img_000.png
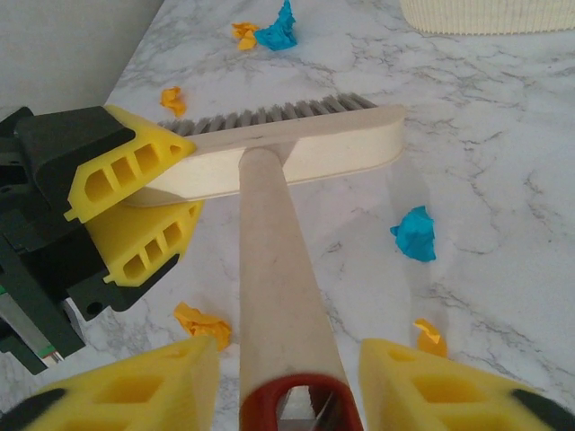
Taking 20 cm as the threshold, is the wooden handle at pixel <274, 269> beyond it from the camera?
No
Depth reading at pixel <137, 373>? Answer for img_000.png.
7.2 cm
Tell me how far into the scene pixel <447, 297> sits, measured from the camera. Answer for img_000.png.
24.8 cm
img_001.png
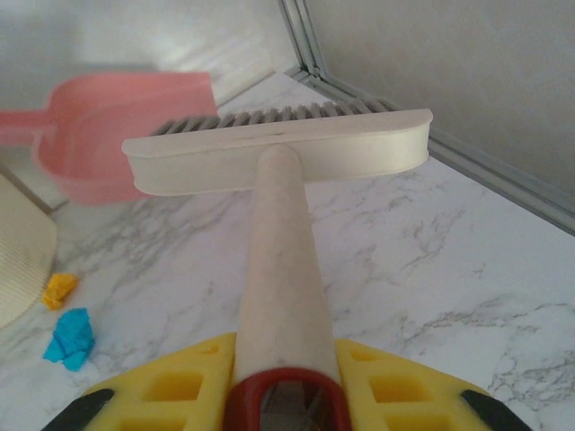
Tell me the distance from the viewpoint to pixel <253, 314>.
8.1 cm
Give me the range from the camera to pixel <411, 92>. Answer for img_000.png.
32.7 cm
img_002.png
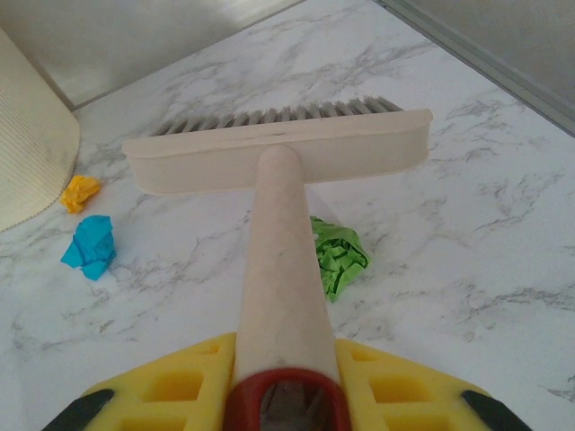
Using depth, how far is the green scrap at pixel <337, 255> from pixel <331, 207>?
6.5 cm
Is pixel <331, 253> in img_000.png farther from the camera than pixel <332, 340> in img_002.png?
Yes
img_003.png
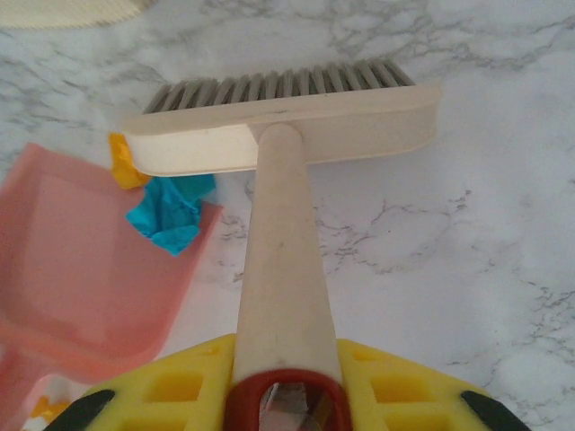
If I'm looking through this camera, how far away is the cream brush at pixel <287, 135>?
15.2 cm
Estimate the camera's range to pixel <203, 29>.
25.1 cm
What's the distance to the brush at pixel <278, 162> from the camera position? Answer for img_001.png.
14.6 cm
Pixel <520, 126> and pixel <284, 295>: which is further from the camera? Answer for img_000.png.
Pixel <520, 126>
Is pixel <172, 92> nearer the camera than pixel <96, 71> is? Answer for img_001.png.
Yes
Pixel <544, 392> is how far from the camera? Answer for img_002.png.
19.7 cm
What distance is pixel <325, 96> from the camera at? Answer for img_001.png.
56.2 cm
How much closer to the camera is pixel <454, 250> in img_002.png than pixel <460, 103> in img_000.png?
4.5 cm
